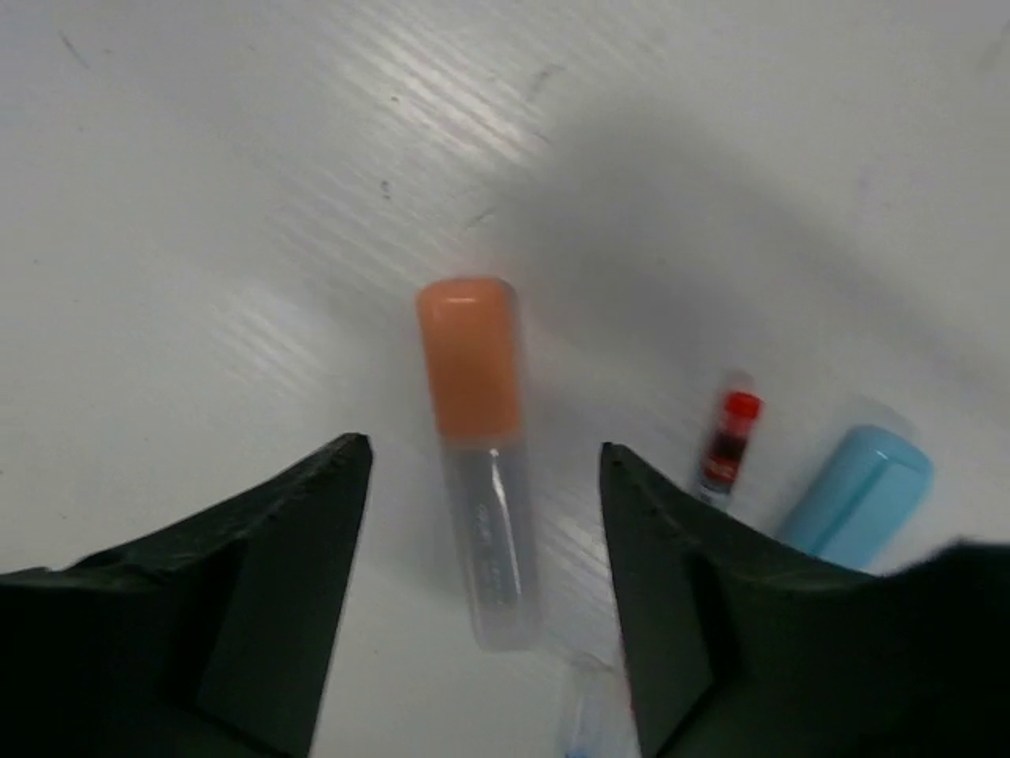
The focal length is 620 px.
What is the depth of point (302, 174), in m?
0.167
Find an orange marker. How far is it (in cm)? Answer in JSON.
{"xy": [471, 395], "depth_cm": 16.6}
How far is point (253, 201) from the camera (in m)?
0.170
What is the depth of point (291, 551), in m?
0.097
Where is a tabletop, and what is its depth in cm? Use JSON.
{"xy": [190, 237], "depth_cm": 17.4}
